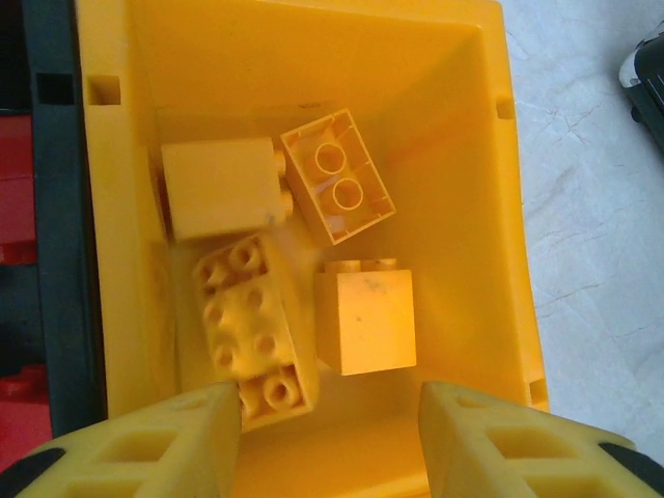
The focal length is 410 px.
Distance, the surface at x=317, y=376 to the yellow bin at pixel x=500, y=156? Measure in cm. Roughly is fine.
The direct distance between the surface at x=317, y=376 and the yellow bin at pixel x=500, y=156 works out to 11 cm.
How far off is the yellow bin at pixel x=500, y=156 from whoever took this picture? Measure in cm. Roughly is fine.
The scene depth at the yellow bin at pixel x=500, y=156 is 13 cm.
Find the distance between the surface at x=509, y=90 and the camera. Measure in cm. Roughly is fine.
The surface at x=509, y=90 has a depth from the camera of 13 cm.
